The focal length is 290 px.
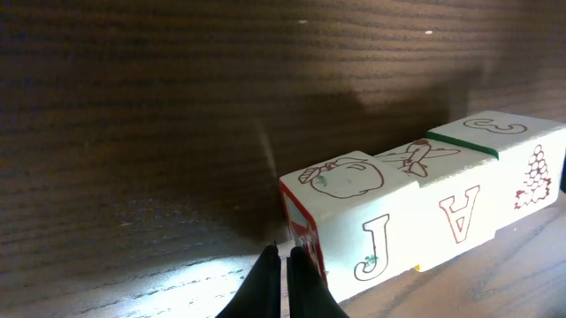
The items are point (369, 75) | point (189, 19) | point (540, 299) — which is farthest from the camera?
point (540, 299)

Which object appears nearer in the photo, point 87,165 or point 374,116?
point 87,165

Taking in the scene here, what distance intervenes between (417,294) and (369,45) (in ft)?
0.451

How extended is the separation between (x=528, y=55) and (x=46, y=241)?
0.193 metres

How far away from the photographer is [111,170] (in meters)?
0.072

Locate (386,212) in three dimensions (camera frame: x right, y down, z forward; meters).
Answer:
(0.026, 0.014, 0.074)

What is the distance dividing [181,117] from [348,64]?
53mm

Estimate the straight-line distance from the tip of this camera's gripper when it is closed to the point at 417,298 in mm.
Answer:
107

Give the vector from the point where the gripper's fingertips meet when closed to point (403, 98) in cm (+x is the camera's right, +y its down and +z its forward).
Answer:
(4.5, -5.6, 1.0)

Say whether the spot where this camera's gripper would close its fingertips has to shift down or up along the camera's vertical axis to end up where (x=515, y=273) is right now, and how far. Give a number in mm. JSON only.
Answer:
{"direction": "down", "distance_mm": 50}

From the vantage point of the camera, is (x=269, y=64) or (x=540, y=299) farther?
(x=540, y=299)

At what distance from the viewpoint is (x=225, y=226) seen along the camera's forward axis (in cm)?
9.1

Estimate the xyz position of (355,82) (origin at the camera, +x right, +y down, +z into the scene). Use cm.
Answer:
(2.3, -2.5, 9.4)

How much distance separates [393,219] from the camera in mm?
75

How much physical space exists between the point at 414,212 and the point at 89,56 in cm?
8.7

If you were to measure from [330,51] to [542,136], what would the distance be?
7.0 centimetres

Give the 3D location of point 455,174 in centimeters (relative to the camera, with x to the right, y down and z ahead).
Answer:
(4.8, 0.4, 7.9)

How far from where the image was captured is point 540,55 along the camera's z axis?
13.4cm

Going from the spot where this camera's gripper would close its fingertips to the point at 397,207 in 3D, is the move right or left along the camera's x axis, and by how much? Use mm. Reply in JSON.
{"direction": "right", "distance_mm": 30}

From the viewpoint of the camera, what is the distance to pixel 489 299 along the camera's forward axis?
0.204 m

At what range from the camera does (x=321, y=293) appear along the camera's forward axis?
2.47 inches

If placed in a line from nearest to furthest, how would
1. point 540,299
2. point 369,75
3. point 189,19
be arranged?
point 189,19, point 369,75, point 540,299

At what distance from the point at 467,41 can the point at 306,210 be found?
9.5 centimetres

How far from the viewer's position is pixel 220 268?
9.5 cm

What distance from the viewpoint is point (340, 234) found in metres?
0.071

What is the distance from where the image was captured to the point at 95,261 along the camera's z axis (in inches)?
3.04
